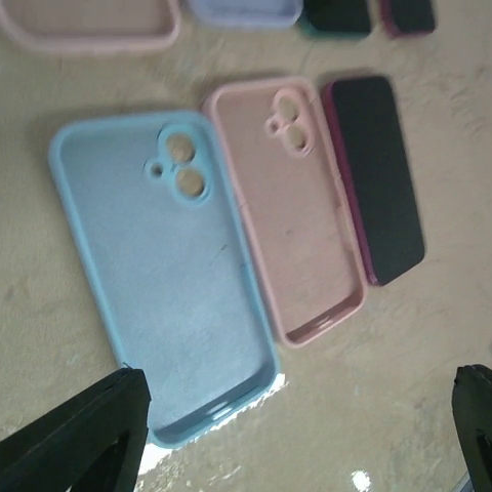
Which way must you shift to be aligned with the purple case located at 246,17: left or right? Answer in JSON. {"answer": "left"}
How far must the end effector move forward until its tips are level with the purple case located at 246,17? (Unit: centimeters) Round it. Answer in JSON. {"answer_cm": 19}
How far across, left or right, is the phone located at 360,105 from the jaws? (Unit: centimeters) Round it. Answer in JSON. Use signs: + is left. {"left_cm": -4}
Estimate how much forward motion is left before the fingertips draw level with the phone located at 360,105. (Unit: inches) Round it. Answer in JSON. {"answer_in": 9}
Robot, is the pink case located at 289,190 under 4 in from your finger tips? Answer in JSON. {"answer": false}
